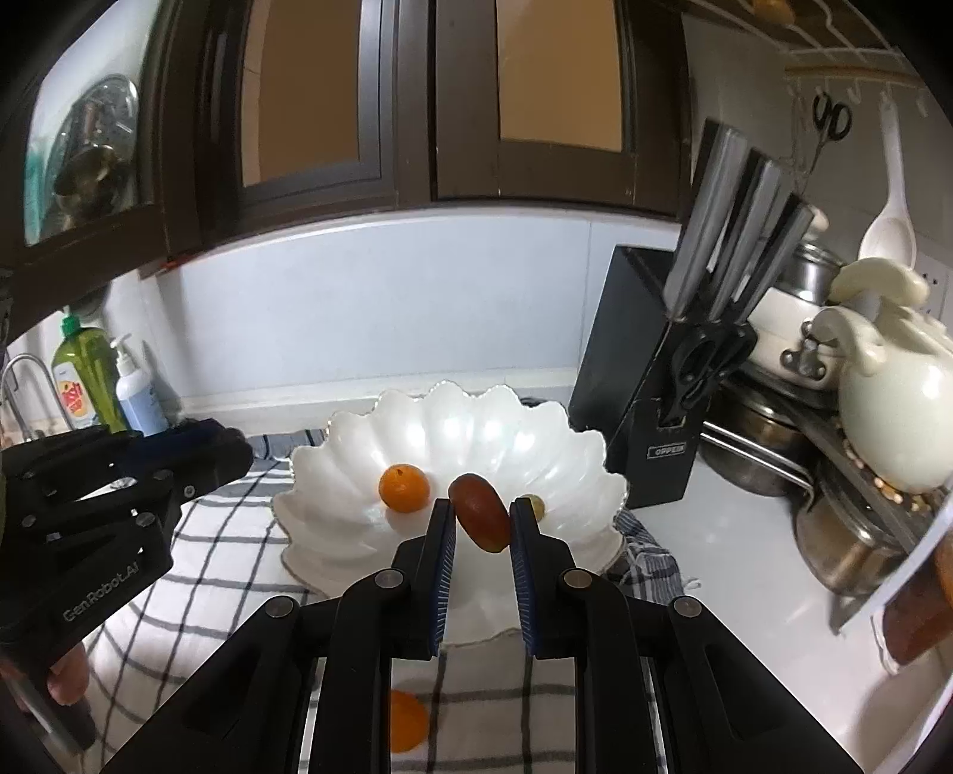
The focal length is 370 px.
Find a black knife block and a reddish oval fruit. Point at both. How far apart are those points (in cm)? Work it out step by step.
Black knife block: at (623, 388), depth ≈ 29.2 cm
Reddish oval fruit: at (481, 514), depth ≈ 11.7 cm
Offset in the image plane ≈ 13.0 cm
Depth offset = 29.2 - 11.7 = 17.5 cm
Total distance = sqrt(offset in the image plane^2 + depth offset^2) = sqrt(13.0^2 + 17.5^2) = 21.8 cm
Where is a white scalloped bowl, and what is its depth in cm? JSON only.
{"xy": [345, 536], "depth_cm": 29.3}
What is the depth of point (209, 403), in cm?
42.3
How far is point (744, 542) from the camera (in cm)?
28.1
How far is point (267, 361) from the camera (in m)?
0.41
